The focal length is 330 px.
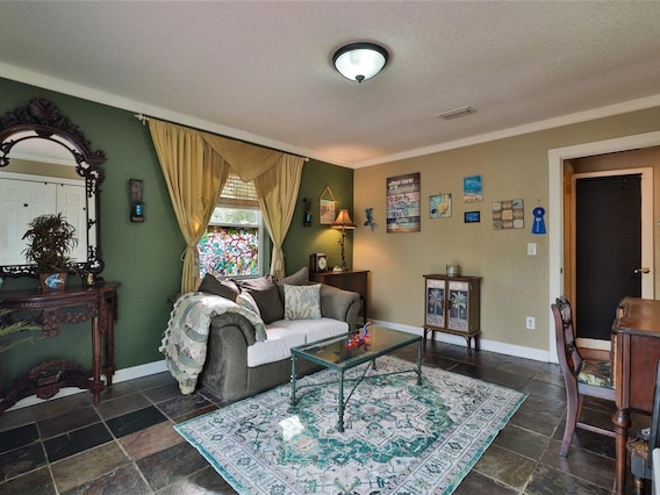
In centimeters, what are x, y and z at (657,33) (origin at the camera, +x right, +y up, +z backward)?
(199, 131, -204)

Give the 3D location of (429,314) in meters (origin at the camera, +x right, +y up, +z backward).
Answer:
(1.22, -0.82, -4.13)

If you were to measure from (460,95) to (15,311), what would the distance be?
3941 millimetres

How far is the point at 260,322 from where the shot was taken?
270 centimetres

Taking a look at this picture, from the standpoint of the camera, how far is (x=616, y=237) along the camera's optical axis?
160 inches

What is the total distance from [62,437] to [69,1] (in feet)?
8.43

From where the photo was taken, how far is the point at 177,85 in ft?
8.98

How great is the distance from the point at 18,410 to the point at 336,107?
11.6 ft

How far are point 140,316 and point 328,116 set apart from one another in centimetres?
266

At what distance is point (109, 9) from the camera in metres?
1.85

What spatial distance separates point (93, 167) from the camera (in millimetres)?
2873

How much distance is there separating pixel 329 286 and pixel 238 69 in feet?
8.16

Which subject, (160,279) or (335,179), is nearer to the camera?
(160,279)

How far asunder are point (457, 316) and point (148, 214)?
3.48 m

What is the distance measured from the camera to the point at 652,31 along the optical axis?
2028mm

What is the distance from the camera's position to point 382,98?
294 cm

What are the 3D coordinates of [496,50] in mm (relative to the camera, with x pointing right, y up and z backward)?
(1105, 1305, -2217)

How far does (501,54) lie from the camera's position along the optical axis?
2260 mm

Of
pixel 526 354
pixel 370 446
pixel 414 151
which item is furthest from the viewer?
pixel 414 151

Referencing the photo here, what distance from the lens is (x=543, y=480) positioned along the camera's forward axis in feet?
5.69

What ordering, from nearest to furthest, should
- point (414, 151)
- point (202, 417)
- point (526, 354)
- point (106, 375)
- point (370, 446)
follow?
point (370, 446), point (202, 417), point (106, 375), point (526, 354), point (414, 151)

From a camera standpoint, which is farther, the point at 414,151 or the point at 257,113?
the point at 414,151

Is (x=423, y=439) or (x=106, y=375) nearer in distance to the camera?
(x=423, y=439)
